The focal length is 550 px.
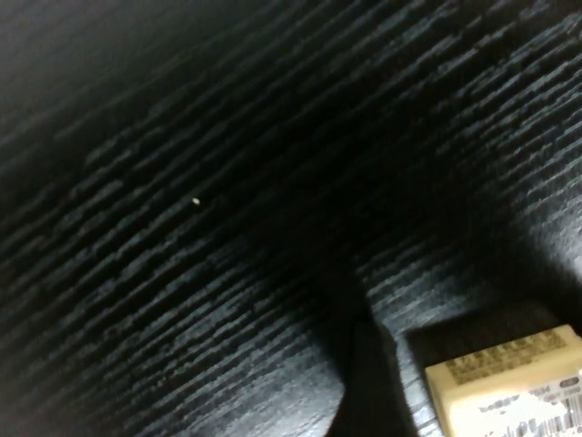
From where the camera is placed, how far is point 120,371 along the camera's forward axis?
11.0 centimetres

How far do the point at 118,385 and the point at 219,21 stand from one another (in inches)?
2.84

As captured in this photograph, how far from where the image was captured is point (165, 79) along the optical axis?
95mm

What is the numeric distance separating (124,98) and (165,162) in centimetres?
1.3

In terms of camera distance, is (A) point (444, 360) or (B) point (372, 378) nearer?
(B) point (372, 378)

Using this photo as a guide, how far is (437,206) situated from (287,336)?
3.9 cm

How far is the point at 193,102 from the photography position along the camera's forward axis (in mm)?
97

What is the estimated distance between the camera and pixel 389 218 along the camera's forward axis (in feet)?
0.347

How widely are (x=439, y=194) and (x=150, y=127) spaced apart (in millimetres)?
55

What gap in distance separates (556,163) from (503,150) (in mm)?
11

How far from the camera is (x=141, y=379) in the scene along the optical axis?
0.111 meters

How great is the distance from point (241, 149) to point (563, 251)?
0.067 metres

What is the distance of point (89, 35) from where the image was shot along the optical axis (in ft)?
0.299

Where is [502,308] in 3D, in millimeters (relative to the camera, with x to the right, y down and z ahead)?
(44, 16, 113)

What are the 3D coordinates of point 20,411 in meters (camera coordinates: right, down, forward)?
(-0.052, 0.035, 0.109)

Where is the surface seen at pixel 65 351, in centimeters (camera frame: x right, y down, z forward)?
(-4.3, 2.4, 10.8)

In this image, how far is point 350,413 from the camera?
0.080 m

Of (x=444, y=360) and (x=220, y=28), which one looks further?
(x=444, y=360)

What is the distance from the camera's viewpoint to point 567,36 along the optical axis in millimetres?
99

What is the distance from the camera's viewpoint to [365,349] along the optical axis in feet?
0.324

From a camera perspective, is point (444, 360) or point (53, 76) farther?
point (444, 360)
